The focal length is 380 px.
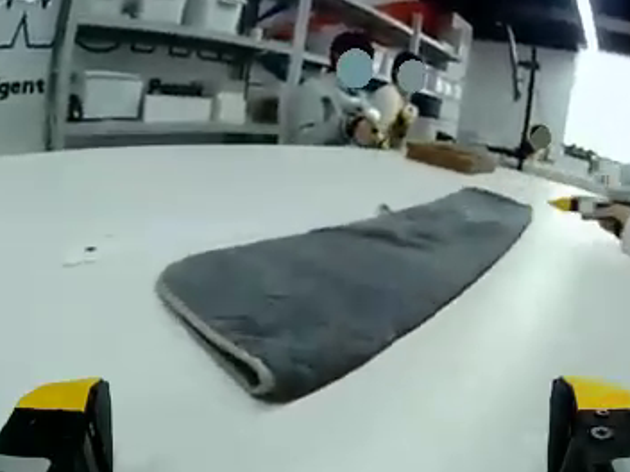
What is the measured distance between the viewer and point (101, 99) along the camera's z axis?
1.794 m

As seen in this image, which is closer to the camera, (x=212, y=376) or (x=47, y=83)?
(x=212, y=376)

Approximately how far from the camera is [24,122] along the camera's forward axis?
1759 mm

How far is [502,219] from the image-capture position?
22.68 inches

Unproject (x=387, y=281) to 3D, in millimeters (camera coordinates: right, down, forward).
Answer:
(59, 38, 307)

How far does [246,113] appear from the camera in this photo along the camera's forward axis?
2.845m

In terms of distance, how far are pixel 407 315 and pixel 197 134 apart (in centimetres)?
274.3

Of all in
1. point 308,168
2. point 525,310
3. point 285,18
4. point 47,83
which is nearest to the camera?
point 525,310

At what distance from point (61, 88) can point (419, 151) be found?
1674mm

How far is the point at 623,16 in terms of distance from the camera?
3.262 m

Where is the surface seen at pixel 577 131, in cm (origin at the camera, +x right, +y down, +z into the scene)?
(393.1, -153.1, 455.5)

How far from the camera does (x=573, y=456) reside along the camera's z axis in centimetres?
6.6

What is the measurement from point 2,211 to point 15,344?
0.919ft

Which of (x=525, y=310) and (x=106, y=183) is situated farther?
(x=106, y=183)

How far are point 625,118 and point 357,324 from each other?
6.106 m

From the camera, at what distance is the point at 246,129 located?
2400 mm

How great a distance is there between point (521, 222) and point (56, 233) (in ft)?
2.165

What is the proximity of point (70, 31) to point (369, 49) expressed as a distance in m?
1.507

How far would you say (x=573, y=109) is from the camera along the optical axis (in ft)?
14.868

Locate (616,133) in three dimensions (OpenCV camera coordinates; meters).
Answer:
(4.425, -1.458, 4.126)

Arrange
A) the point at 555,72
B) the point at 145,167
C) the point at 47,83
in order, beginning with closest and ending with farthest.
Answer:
the point at 145,167 → the point at 47,83 → the point at 555,72

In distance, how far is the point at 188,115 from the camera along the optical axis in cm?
225.6

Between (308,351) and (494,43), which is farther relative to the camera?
(494,43)
